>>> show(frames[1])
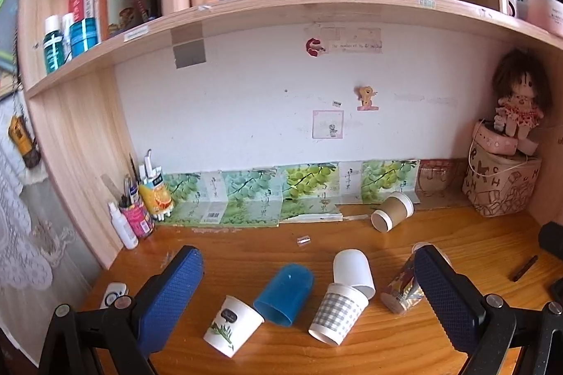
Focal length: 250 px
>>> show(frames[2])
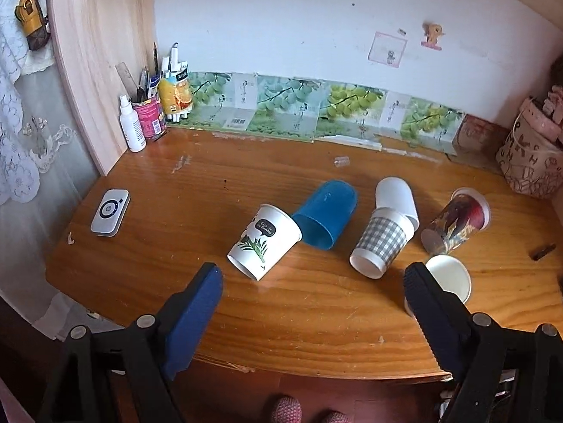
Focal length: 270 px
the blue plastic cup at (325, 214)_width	0.067 m
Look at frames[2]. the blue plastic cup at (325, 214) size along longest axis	0.109 m
